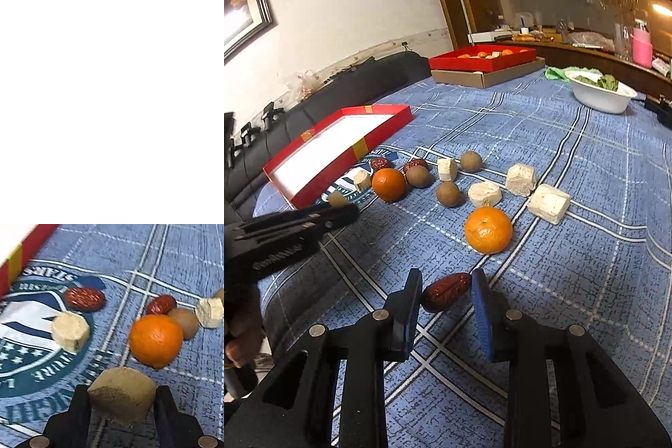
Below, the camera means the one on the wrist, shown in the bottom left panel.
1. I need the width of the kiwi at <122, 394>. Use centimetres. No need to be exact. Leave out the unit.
3
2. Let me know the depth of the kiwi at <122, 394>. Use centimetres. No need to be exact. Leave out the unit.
11
